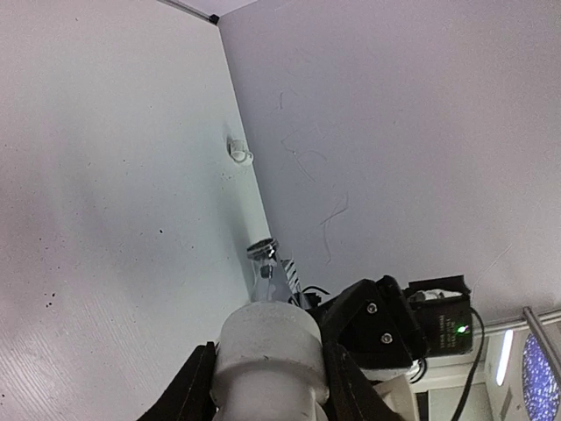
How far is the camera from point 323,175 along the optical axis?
30.42 inches

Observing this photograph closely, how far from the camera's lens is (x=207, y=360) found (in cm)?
8.2

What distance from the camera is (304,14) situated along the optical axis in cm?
66.7

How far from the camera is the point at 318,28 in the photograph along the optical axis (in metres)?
0.666

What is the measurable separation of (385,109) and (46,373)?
0.806 metres

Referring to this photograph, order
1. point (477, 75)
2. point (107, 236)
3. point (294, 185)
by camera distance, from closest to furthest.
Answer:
1. point (107, 236)
2. point (477, 75)
3. point (294, 185)

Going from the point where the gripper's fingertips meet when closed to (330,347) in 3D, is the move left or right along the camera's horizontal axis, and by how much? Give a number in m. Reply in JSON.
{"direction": "right", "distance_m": 0.018}

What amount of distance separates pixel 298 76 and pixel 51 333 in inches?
29.13

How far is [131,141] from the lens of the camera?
41.7cm

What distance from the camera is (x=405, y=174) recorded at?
696 millimetres

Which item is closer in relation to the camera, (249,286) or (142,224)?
(142,224)

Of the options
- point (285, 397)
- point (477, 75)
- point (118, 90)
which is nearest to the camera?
point (285, 397)

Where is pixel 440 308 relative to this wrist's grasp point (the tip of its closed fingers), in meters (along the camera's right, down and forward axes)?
(0.138, 0.033, 0.117)

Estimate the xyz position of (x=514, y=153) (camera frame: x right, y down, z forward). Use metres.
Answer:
(0.604, -0.128, 0.569)

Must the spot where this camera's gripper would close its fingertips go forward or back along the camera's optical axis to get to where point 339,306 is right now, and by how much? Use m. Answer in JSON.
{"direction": "forward", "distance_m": 0.068}

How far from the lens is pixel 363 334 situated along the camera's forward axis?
0.163m

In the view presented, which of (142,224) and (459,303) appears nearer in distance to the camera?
(459,303)

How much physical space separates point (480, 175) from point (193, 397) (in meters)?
0.784

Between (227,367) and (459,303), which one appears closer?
(227,367)

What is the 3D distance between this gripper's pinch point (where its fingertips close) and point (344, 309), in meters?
0.081

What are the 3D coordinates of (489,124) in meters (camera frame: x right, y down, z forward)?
(0.528, -0.196, 0.579)

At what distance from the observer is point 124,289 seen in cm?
36.6

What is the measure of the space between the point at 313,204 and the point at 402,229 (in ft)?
0.822

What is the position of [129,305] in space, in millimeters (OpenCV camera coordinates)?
(-200, 139, 367)

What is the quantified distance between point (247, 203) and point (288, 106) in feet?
0.898

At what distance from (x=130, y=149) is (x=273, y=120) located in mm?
445

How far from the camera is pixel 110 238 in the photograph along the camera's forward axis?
1.182 feet
